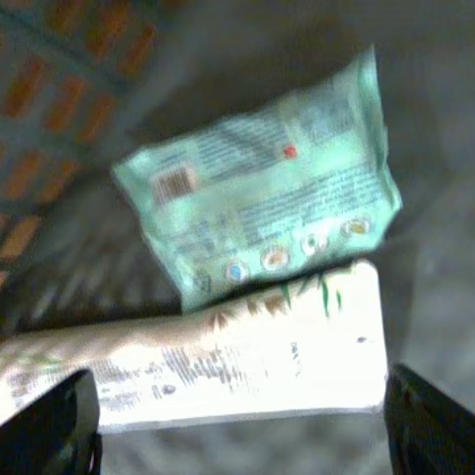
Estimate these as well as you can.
The pale green printed pouch is how far from the camera? Tell me briefly. -> Somewhere near 18.4 cm.
Sighting down the gripper, is the pale green printed pouch within 3 cm of that line? -> Yes.
fingertips to the barcode at (173, 184), forward component along the approach axis only? Tell me briefly. -> Looks like 11.7 cm.
how far to strafe and how far to raise or lower to aim at the barcode at (173, 184)
Answer in a sentence. -> The move is 3.2 cm to the left and 0.8 cm up.
